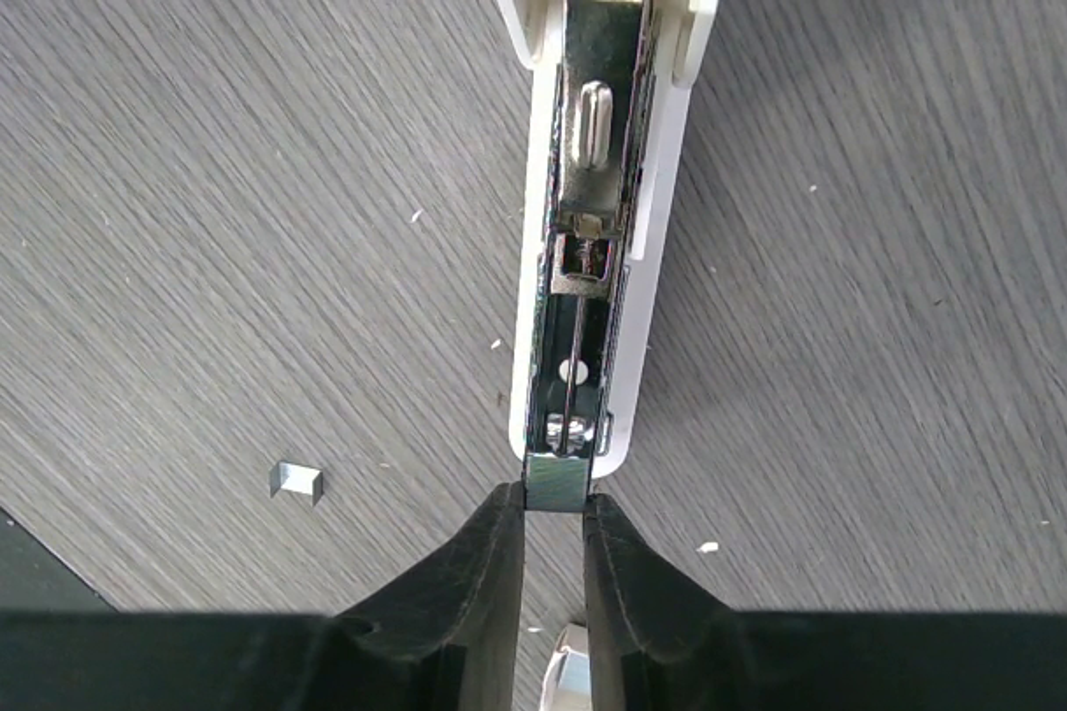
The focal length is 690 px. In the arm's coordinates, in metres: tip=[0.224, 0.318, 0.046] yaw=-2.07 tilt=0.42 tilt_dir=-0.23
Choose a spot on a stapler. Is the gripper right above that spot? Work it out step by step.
Stapler: pixel (615, 62)
Where the gripper would land: (568, 436)
Offset right in the image ~ 0.011 m
Offset up in the image ~ 0.086 m
Image right, in the arm's axes = (cos(yaw), sin(yaw)) = (cos(-2.07), sin(-2.07)) = (-0.479, -0.878)
Image up, in the arm's axes = (-sin(yaw), cos(yaw)) = (0.878, -0.479)
Move = offset right * image right + offset up * image up = 0.011 * (-0.479, -0.878) + 0.086 * (0.878, -0.479) = (0.070, -0.051) m
Goal = tip + move = (0.224, 0.318) + (0.070, -0.051) = (0.294, 0.267) m
Distance to move = sqrt(0.070**2 + (-0.051)**2) = 0.087 m
Lined up (within 0.02 m)? 0.087 >= 0.02, so no
